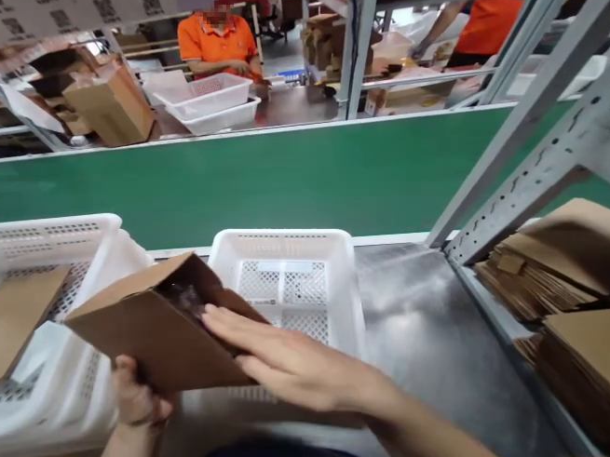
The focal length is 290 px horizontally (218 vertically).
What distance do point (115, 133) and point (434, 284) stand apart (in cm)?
151.6

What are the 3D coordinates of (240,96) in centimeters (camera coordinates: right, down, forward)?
(-30.0, -79.6, 131.7)

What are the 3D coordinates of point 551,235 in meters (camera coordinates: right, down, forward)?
(0.431, 0.017, 0.612)

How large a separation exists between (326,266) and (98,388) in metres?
0.55

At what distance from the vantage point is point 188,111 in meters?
1.26

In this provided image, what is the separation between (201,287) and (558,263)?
604 mm

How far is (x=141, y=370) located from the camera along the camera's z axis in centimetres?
27.8

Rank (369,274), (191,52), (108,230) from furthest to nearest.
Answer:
(191,52), (369,274), (108,230)

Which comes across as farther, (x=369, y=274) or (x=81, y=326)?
(x=369, y=274)

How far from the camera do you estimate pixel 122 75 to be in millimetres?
1227

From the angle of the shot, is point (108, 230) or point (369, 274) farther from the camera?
point (369, 274)

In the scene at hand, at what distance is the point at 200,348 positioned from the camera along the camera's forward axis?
23.9 centimetres

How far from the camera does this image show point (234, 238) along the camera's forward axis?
27.95 inches

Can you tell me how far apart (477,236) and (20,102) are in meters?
1.84

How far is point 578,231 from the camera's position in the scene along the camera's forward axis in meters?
0.61

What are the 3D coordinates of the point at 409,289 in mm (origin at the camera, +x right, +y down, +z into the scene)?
(251, 201, 782)

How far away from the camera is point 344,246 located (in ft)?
2.18

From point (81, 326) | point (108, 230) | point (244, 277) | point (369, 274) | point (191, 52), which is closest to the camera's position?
point (81, 326)

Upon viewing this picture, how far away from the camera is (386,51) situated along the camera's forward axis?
2.02 meters

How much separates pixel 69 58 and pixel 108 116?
3.753ft

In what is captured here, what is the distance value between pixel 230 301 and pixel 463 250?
66.2 cm

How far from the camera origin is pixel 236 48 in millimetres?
1542
